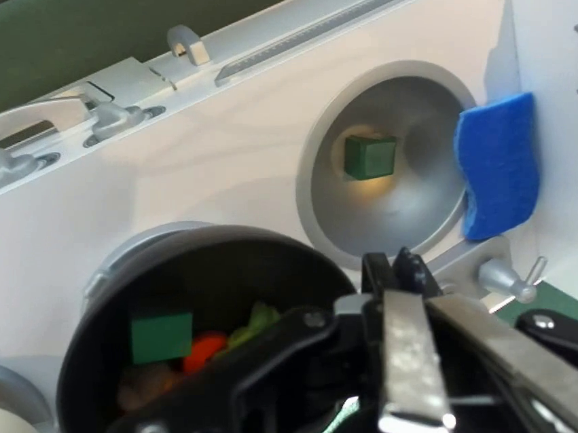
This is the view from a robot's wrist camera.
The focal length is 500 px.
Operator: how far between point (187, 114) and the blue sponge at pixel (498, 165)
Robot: approx. 23.9 cm
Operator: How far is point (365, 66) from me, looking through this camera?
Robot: approx. 33.6 cm
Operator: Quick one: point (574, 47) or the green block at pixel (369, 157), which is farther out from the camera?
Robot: the green block at pixel (369, 157)
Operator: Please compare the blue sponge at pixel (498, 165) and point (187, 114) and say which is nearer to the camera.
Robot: point (187, 114)
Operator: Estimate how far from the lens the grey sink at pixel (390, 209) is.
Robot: approx. 43.2 cm
